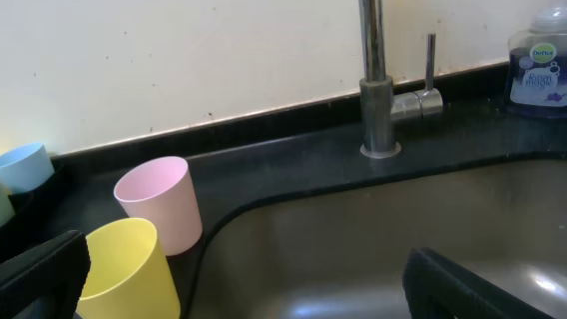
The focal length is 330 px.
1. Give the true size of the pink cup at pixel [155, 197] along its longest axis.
3.9 inches or so.
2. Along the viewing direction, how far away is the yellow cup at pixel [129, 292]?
Approximately 8.4 inches.
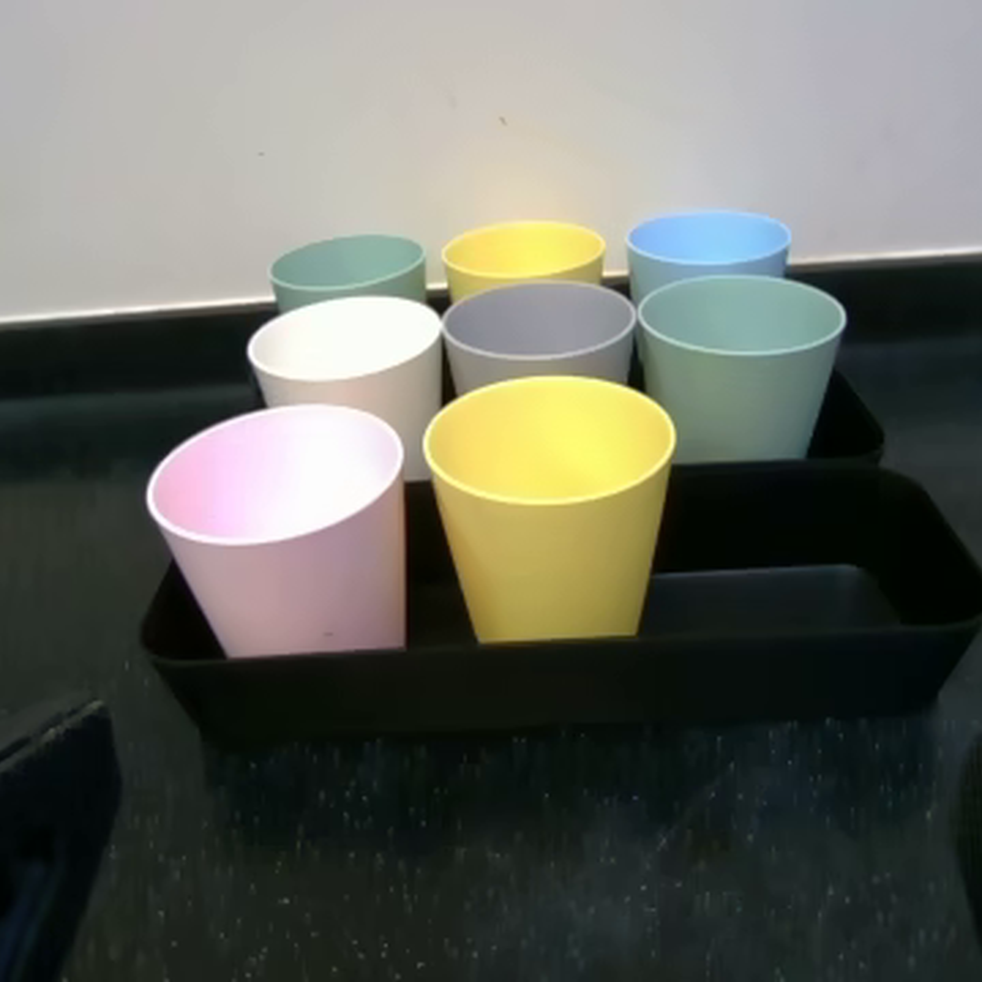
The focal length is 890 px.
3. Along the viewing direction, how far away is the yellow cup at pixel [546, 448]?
Approximately 11.7 inches.
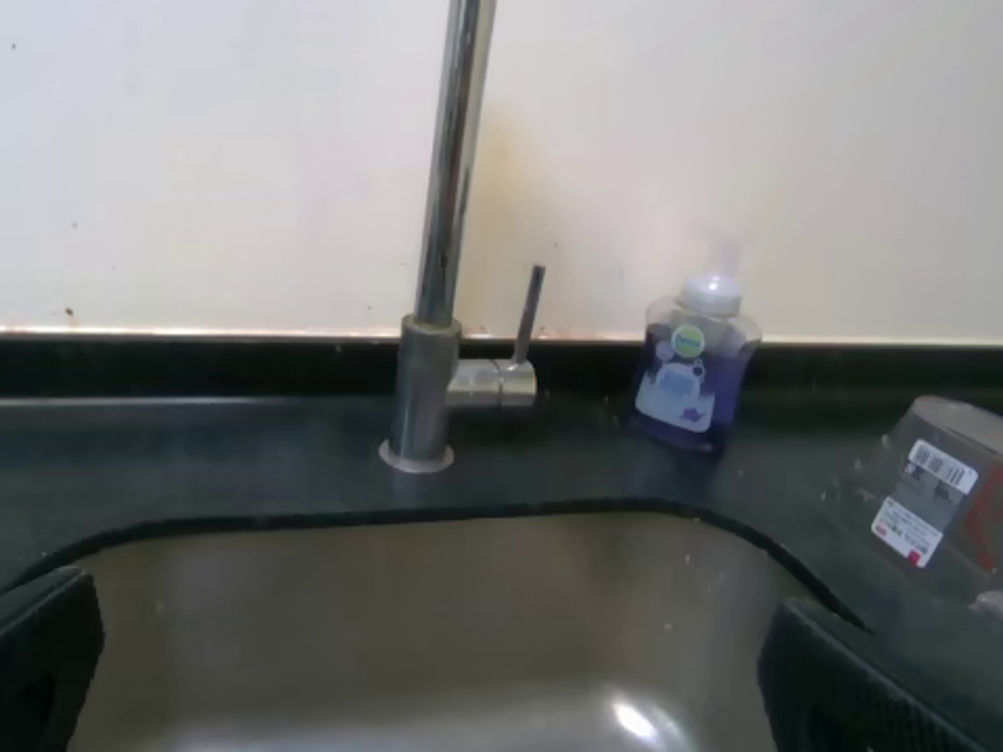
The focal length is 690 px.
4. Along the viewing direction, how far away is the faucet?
Approximately 16.5 inches.
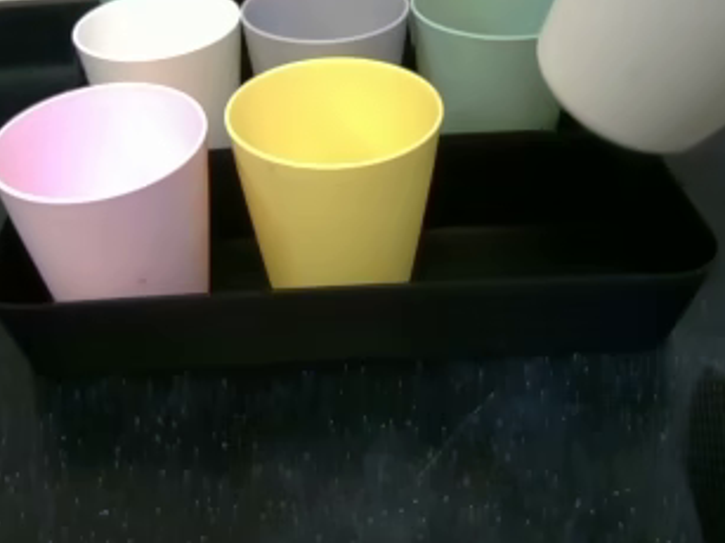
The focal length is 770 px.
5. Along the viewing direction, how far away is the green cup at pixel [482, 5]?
Approximately 14.0 inches.
